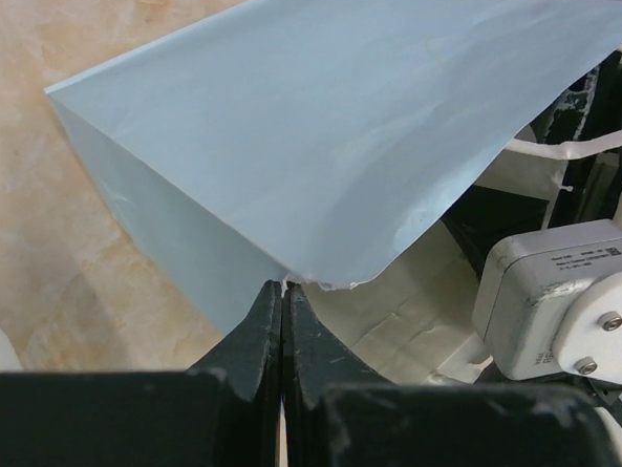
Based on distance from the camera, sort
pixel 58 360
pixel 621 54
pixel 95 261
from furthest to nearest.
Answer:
pixel 95 261 → pixel 58 360 → pixel 621 54

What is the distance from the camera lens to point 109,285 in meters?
0.335

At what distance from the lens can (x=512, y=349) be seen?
138 millimetres

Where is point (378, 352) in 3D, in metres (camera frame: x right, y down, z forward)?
(0.037, 0.065, 0.252)

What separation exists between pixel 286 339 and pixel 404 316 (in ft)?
0.575

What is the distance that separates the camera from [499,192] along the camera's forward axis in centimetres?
26.3

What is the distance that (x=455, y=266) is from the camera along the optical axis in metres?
0.280

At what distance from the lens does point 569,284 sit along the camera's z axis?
0.123 m

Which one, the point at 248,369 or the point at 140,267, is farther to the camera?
the point at 140,267

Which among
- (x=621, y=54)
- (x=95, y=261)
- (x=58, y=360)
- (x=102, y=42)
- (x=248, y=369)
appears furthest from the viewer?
(x=102, y=42)

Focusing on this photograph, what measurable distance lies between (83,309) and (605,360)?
0.317 meters

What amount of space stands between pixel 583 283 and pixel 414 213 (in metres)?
0.050

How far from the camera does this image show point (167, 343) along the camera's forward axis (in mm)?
342

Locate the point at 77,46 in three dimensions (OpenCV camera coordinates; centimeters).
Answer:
(-19.6, -15.6, 36.5)

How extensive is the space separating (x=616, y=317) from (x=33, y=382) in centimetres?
13.7

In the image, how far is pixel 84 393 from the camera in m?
0.031

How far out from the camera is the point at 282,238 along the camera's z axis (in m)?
0.154

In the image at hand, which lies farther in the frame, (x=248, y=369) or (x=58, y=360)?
(x=58, y=360)

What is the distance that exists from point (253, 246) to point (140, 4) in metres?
0.344

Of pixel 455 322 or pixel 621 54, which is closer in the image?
pixel 621 54

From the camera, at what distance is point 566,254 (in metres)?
0.130

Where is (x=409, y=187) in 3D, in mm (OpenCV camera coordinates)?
(33, -16, 158)
